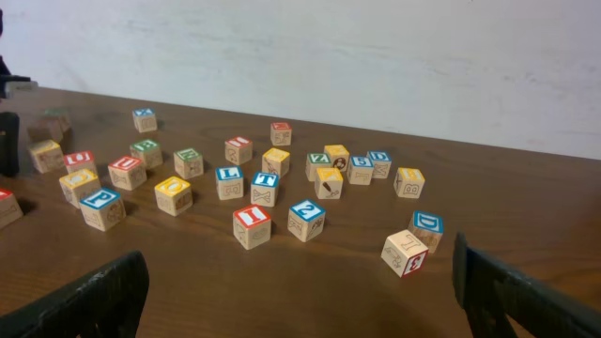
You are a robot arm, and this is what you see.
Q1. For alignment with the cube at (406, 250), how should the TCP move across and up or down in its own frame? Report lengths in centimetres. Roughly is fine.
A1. right 10 cm / down 13 cm

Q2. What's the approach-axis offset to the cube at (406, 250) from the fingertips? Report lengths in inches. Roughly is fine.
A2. around 7 in

